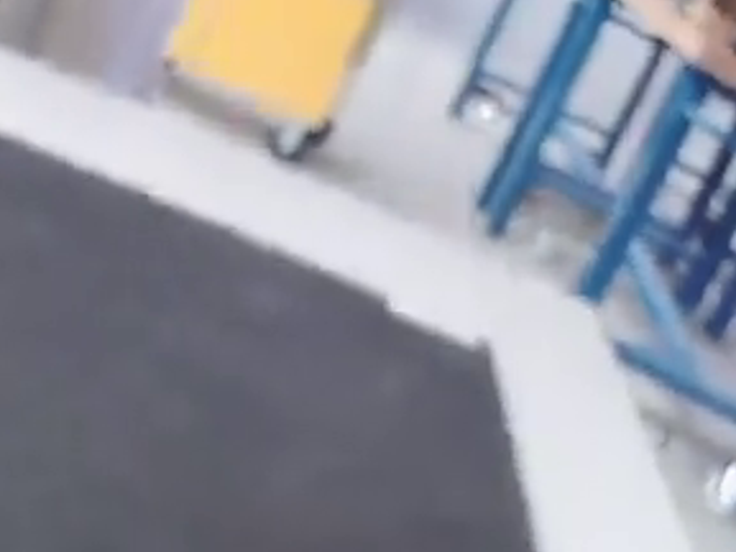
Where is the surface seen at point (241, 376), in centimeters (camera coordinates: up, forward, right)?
(-5.3, 73.9, -6.6)

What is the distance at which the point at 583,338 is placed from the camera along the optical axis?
3.643 ft

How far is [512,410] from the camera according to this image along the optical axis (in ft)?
2.91

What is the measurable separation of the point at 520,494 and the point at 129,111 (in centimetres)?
51.8

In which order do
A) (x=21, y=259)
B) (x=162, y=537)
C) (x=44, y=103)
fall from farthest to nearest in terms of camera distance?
(x=44, y=103) > (x=21, y=259) > (x=162, y=537)

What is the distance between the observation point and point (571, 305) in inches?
46.59

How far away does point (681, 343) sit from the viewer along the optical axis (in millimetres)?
3554

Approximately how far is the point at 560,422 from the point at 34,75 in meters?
0.51

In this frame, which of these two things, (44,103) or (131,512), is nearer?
(131,512)

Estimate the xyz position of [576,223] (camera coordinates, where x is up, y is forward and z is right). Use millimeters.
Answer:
(187, 4878, 725)

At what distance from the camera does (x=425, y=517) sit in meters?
0.69

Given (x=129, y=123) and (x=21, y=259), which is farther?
(x=129, y=123)

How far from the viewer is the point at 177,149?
42.34 inches

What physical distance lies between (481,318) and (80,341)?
16.37 inches

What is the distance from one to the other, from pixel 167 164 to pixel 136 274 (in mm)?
241

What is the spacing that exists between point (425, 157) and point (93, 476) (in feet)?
14.02

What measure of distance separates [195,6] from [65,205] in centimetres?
312.5

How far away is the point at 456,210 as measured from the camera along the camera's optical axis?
4.35m

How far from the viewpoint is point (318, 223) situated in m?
1.06

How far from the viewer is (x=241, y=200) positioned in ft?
3.38

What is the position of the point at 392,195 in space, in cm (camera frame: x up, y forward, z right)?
(23.9, 418.1, 7.2)

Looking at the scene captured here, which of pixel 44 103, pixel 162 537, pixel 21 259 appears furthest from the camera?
pixel 44 103

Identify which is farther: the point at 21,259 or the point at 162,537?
the point at 21,259
